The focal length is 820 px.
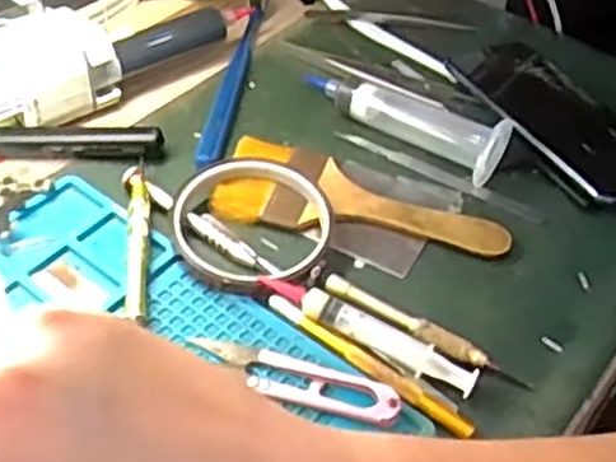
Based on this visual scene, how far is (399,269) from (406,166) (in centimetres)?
8.5

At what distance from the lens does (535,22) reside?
0.61 meters

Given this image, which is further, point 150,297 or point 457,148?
point 457,148

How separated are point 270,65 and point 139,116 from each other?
0.10m

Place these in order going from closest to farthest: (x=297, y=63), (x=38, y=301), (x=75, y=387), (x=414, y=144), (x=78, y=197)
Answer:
1. (x=75, y=387)
2. (x=38, y=301)
3. (x=78, y=197)
4. (x=414, y=144)
5. (x=297, y=63)

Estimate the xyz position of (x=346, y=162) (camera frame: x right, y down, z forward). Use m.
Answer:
(0.023, -0.041, 0.494)

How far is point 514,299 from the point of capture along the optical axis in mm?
433

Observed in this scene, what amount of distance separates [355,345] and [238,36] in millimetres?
266

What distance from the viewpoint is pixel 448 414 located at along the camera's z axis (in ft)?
1.24

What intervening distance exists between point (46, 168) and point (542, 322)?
0.954ft

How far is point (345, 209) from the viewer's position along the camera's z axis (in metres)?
0.46

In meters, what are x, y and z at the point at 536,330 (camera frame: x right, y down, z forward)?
(0.116, 0.050, 0.420)

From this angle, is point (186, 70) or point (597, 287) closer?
point (597, 287)

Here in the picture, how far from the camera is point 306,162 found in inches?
18.79

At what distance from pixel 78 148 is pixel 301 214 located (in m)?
0.14

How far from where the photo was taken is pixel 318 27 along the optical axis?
0.59 metres

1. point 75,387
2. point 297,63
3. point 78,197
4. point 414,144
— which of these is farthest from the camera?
point 297,63

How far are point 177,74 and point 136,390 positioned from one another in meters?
0.40

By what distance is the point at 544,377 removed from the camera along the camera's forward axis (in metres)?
0.40

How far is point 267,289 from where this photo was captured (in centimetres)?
41.4

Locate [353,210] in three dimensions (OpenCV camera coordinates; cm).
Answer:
(2.5, -1.2, 46.2)

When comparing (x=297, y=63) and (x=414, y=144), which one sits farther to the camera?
(x=297, y=63)

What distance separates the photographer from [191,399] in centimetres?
17.5
